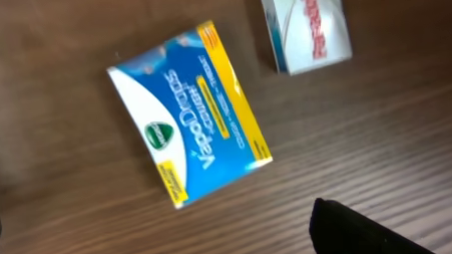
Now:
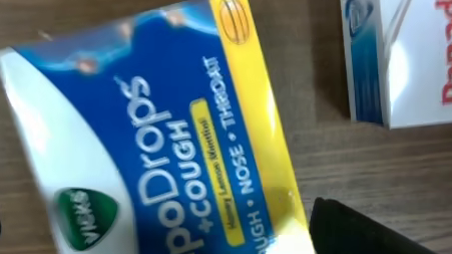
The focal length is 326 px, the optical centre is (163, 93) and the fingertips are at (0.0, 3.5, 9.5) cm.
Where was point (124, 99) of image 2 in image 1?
[167, 81]
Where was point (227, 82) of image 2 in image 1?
[210, 66]
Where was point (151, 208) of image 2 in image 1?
[186, 127]
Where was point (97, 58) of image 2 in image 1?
[152, 65]
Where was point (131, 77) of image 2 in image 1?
[168, 70]
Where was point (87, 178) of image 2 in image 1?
[157, 117]
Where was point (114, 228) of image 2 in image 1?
[172, 138]
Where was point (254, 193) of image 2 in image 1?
[231, 114]
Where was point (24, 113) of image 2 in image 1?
[124, 95]
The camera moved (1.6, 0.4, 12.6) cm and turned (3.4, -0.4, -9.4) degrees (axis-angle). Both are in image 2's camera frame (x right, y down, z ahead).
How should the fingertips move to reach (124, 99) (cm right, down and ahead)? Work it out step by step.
Match in image 1: (167, 81)
Lens distortion: small
Without the rotation = (167, 81) rotated by (-3.4, 0.4, 9.4) degrees = (170, 101)
Disparity in x = 170 - 124 = 46 px
Pixels from centre = 170 - 163 = 7 px
Depth = (focal length × move right - pixels from centre × move ahead) / disparity = (326 × 1.6 - 7 × 12.6) / 46 = (521.6 - 88.2) / 46 = 433.4 / 46 = 9.4 cm
Right of the camera = (x - centre x) × depth / focal length = (124 - 163) × 9.4 / 326 = -1.1 cm
Down from the camera = (y - centre y) × depth / focal length = (99 - 93) × 9.4 / 326 = 0.2 cm
Offset = (right, down, depth) - fingertips = (-1.1, 0.2, 9.4) - (0.0, 3.5, 9.5) = (-1.1, -3.3, -0.1) cm
Is that point where the fingertips would close? no
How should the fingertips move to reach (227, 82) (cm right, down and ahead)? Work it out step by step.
Match in image 1: (210, 66)
Lens distortion: small
Without the rotation = (210, 66) rotated by (-3.4, 0.4, 9.4) degrees = (214, 94)
Disparity in x = 214 - 227 = -13 px
Pixels from centre = 214 - 163 = 51 px
Depth = (focal length × move right - pixels from centre × move ahead) / disparity = (326 × 1.6 - 51 × 12.6) / (-13) = (521.6 - 642.6) / (-13) = -121 / (-13) = 9.3 cm
Right of the camera = (x - centre x) × depth / focal length = (227 - 163) × 9.3 / 326 = 1.8 cm
Down from the camera = (y - centre y) × depth / focal length = (82 - 93) × 9.3 / 326 = -0.3 cm
Offset = (right, down, depth) - fingertips = (1.8, -0.3, 9.3) - (0.0, 3.5, 9.5) = (1.8, -3.8, -0.2) cm
Is that point where the fingertips would close? no
